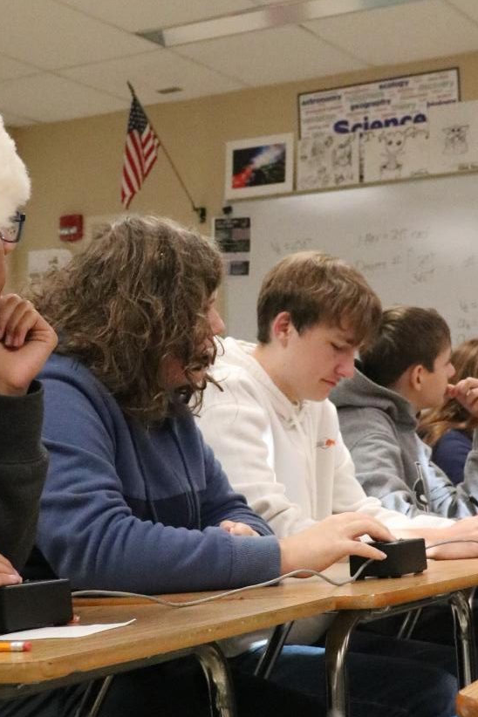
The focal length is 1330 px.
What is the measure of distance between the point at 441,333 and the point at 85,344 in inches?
56.1

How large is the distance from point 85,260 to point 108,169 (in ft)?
15.7

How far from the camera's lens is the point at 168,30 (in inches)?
210

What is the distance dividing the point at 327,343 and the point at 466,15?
323 cm

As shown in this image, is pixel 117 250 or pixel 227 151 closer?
pixel 117 250

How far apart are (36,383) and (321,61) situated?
174 inches

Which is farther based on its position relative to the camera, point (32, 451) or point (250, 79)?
point (250, 79)

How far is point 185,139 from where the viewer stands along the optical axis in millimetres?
6361

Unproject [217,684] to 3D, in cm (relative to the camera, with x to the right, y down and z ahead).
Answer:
(-2, 33, 133)

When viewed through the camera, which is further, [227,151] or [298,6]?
[227,151]

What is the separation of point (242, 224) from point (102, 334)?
181 inches

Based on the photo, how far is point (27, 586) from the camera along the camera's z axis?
113 centimetres

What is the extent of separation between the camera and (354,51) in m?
5.63

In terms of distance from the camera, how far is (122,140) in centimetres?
644

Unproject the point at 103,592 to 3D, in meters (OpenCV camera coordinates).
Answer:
(-0.15, 0.26, 1.47)

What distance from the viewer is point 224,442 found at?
2.15 m

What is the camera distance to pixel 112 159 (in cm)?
647

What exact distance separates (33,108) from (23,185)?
5.17 metres

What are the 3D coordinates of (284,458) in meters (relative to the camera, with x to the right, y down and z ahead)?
(0.08, 0.18, 2.37)

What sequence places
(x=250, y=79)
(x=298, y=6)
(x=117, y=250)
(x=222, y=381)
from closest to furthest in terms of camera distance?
(x=117, y=250) < (x=222, y=381) < (x=298, y=6) < (x=250, y=79)

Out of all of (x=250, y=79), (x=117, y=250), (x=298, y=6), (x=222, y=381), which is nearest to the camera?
(x=117, y=250)

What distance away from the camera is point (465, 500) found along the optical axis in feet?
10.0

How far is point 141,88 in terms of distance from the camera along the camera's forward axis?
20.1 ft
